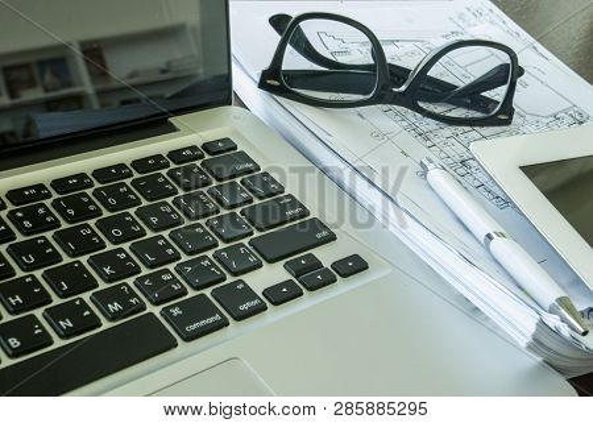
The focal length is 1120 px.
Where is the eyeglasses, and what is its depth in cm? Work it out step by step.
Pixel: (372, 79)
Opposite edges: (274, 56), (514, 90)
Size in the image = √((514 − 274)² + (90 − 56)²) = 242 px
Actual size ≈ 13.6 cm
Distance from the camera = focal length × actual size / size in the image = 1120 × 13.6 / 242 = 62.9 cm
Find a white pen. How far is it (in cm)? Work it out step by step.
Pixel: (504, 247)
Opposite edges: (421, 161), (585, 334)
Size in the image = √((585 − 421)² + (334 − 161)²) = 238 px
Actual size ≈ 10.8 cm
Distance from the camera = focal length × actual size / size in the image = 1120 × 10.8 / 238 = 50.8 cm
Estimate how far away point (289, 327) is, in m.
0.481
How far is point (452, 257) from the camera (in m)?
0.514
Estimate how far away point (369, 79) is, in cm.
62.1
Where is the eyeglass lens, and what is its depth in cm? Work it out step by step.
Pixel: (330, 62)
Opposite edges: (286, 48), (376, 78)
Size in the image = √((376 − 286)² + (78 − 48)²) = 95 px
Actual size ≈ 5.3 cm
Distance from the camera = focal length × actual size / size in the image = 1120 × 5.3 / 95 = 62.5 cm
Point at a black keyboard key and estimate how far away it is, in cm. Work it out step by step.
Pixel: (293, 240)
Opposite edges: (256, 249), (331, 231)
Size in the image = √((331 − 256)² + (249 − 231)²) = 77 px
Actual size ≈ 3.6 cm
Distance from the camera = focal length × actual size / size in the image = 1120 × 3.6 / 77 = 52.4 cm
